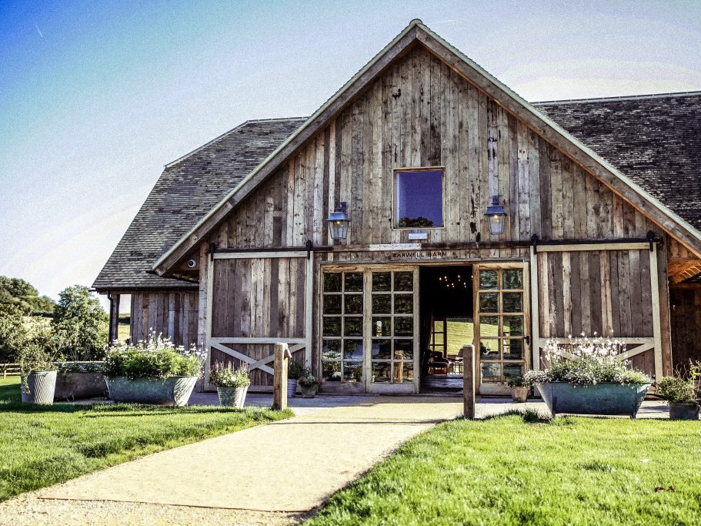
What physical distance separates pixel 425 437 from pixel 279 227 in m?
6.83

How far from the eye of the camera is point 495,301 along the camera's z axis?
460 inches

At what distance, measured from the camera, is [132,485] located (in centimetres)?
503

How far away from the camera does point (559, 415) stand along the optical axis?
324 inches

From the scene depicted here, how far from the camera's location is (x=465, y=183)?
11.9m

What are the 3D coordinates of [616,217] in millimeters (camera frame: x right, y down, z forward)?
(4363, -745, 11155)

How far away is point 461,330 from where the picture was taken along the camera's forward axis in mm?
32034

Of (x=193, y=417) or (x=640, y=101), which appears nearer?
(x=193, y=417)

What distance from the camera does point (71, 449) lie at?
5.96 metres

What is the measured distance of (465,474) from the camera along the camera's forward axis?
4.80 meters

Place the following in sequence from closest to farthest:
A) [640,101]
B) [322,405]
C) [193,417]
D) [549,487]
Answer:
[549,487] < [193,417] < [322,405] < [640,101]

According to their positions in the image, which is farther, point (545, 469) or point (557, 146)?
point (557, 146)

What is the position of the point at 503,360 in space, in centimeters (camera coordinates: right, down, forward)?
(259, 164, 1156)

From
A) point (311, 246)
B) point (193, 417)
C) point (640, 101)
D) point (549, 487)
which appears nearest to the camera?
point (549, 487)

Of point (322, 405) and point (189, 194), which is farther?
point (189, 194)

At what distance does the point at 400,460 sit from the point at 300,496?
3.05 ft

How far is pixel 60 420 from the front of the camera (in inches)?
300

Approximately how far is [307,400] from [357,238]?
9.89 ft

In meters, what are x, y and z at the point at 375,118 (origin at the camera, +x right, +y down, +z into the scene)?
(0.45, -2.63, 12.52)

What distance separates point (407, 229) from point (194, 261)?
4.08 m

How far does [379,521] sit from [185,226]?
13.6 meters

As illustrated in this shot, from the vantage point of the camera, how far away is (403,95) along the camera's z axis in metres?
12.5

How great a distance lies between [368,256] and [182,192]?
7309 millimetres
